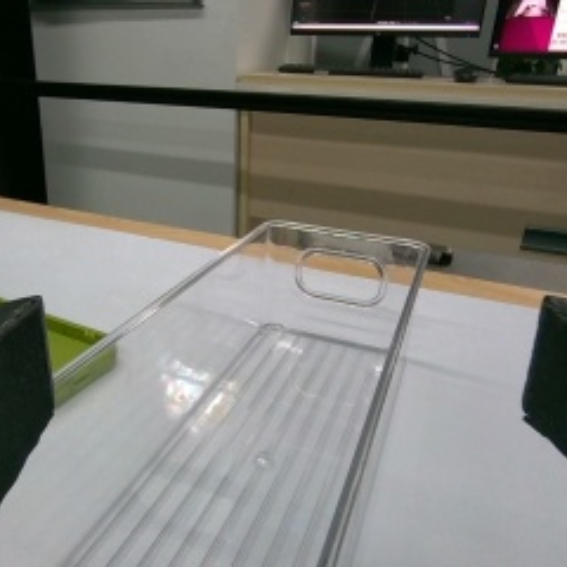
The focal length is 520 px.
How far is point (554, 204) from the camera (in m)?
1.266
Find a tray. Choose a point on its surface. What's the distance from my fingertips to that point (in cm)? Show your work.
Where the fingertips would meet: at (282, 312), depth ≈ 11.2 cm
Tray: at (227, 426), depth ≈ 25.0 cm
Forward = object depth - fingertip depth = 25.0 - 11.2 = 13.8 cm
Right of the fingertips ≈ -1.6 cm
Down from the fingertips ≈ 6.4 cm
Total distance = √(forward² + right² + down²) = √(13.8² + (-1.6)² + 6.4²) = 15.3 cm
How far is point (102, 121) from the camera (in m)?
1.702
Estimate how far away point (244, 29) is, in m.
1.450
